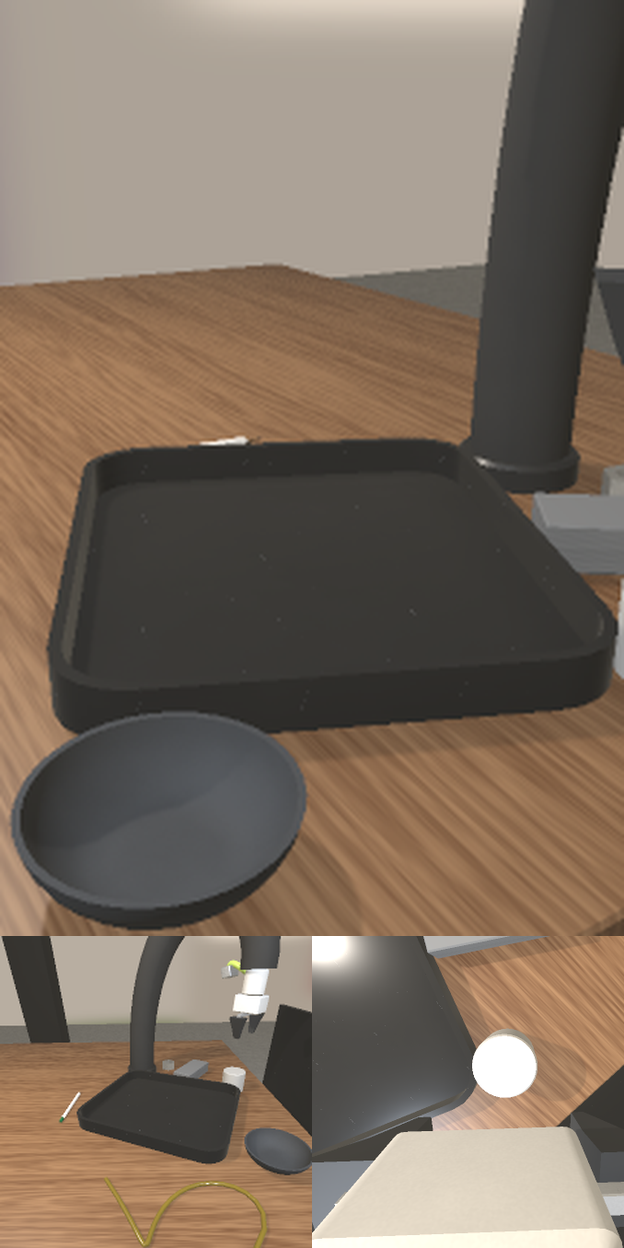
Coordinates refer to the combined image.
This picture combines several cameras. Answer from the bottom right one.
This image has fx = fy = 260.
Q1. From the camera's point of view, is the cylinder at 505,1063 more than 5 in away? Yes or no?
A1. Yes

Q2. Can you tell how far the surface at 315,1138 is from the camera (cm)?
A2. The distance from the camera to the surface at 315,1138 is 33.7 cm.

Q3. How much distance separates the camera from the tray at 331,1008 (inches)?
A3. From the viewpoint of this photo, the tray at 331,1008 is 11.1 in away.

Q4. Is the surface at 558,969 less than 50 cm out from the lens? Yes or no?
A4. Yes

